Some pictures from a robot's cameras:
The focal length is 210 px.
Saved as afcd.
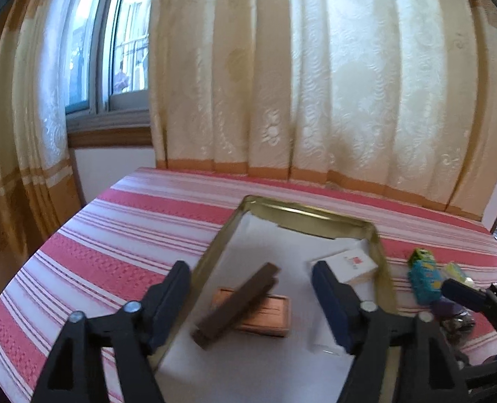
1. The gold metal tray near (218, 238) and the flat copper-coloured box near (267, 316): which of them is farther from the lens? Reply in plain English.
The gold metal tray, I'd say.
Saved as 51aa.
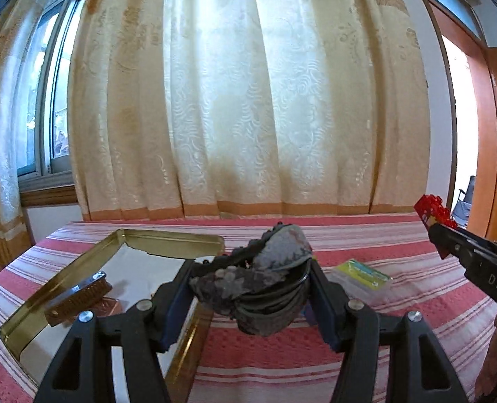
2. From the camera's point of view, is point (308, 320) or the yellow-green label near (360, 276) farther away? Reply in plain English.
The yellow-green label near (360, 276) is more distant.
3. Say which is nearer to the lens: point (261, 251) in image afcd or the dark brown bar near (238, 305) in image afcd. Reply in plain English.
The dark brown bar near (238, 305) in image afcd is in front.
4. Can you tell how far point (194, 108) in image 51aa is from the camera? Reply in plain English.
429 millimeters or so.
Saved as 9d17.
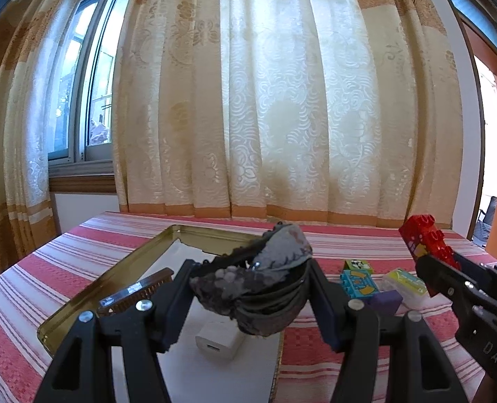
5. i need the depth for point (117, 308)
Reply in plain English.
Around 160 millimeters.
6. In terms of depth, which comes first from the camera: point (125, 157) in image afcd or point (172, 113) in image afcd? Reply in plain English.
It looks like point (172, 113) in image afcd is nearer.
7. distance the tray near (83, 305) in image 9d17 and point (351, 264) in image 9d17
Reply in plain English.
Roughly 352 millimeters in a straight line.
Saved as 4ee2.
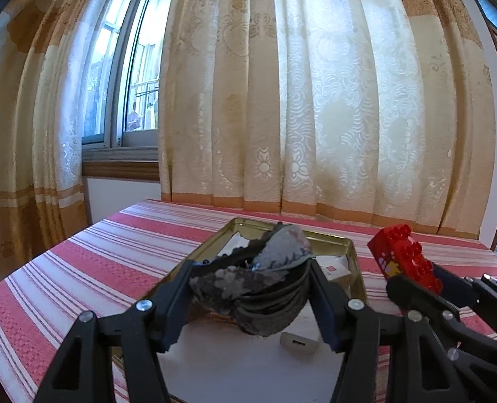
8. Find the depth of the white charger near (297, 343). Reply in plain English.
Around 158 millimeters.
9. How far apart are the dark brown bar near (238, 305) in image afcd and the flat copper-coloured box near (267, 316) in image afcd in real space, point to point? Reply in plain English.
Just about 37 millimeters.
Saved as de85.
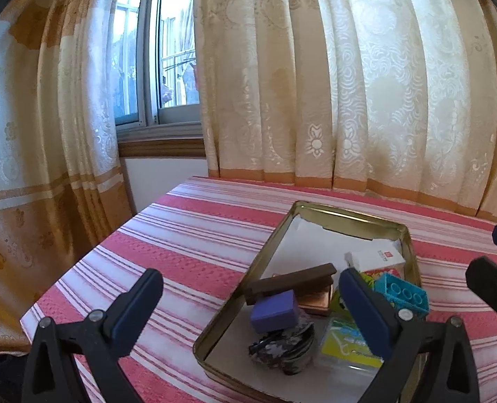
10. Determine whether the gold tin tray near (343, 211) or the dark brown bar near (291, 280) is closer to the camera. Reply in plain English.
The dark brown bar, by the look of it.
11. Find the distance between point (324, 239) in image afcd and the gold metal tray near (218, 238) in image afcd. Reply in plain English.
Estimated: 163 millimeters.
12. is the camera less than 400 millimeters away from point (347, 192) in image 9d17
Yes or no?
no
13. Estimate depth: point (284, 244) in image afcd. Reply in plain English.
Its depth is about 286 millimeters.
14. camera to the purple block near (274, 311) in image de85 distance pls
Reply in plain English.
Somewhere near 162 millimeters.
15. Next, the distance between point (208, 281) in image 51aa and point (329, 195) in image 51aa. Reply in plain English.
Just about 495 millimeters.
